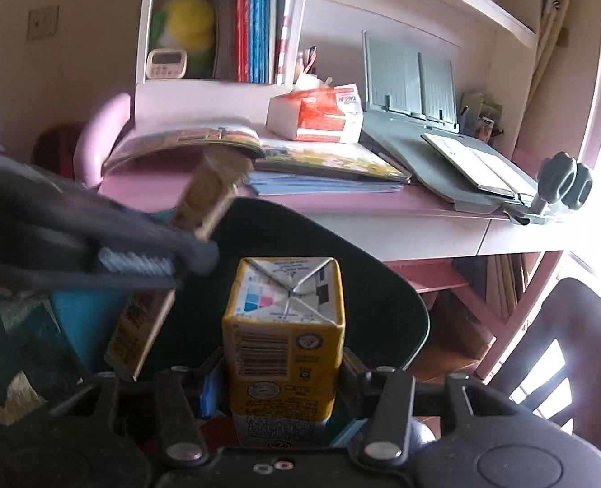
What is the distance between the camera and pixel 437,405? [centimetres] 8.0 centimetres.
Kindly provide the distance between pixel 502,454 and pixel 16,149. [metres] 1.021 metres.
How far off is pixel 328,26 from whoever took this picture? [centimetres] 75.1 centimetres.
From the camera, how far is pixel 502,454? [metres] 0.047 metres.
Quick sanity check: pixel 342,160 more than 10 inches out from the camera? Yes.
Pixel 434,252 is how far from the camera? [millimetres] 491 millimetres.
